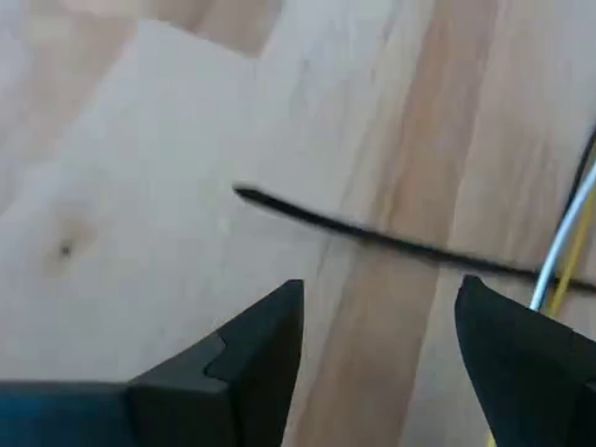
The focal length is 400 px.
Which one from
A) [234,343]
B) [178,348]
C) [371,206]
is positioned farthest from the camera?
[371,206]

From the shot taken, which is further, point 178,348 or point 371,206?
point 371,206

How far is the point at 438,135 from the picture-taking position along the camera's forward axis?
0.504 feet

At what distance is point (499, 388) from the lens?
0.08 metres

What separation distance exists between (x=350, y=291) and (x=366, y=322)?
0.01 meters

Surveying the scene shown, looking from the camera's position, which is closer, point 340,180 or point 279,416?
point 279,416

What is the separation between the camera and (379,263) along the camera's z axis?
133 mm

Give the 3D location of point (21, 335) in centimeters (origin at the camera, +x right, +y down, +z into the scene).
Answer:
(-7.5, 3.1, 11.7)

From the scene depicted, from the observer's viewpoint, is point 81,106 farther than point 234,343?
Yes

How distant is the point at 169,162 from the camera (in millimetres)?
139

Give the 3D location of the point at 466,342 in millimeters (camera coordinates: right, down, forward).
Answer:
(40, 28, 91)

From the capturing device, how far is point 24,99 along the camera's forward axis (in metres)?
0.14

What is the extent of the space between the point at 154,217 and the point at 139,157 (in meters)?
0.02

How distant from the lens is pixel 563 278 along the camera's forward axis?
13.7 cm

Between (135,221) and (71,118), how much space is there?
4.3 cm

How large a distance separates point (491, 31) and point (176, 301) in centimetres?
17.5

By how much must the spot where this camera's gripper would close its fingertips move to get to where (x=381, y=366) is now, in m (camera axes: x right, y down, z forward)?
(0.005, 0.024, 0.014)

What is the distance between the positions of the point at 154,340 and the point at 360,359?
61mm

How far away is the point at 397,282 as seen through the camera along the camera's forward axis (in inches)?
5.19

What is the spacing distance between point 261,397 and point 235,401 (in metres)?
0.01

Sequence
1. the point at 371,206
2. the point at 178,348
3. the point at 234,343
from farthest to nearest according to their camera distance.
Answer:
the point at 371,206
the point at 178,348
the point at 234,343

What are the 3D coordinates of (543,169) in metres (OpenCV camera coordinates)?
(0.099, -0.022, 0.153)

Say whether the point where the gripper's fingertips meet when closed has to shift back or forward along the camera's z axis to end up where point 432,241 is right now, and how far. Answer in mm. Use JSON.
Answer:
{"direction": "forward", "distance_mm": 30}

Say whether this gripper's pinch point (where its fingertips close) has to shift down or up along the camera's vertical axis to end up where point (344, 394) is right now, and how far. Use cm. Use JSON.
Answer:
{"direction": "down", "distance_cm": 3.1}

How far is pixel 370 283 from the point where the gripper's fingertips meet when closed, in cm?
2.3

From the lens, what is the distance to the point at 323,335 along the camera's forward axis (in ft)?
0.41

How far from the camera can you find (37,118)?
0.14 metres
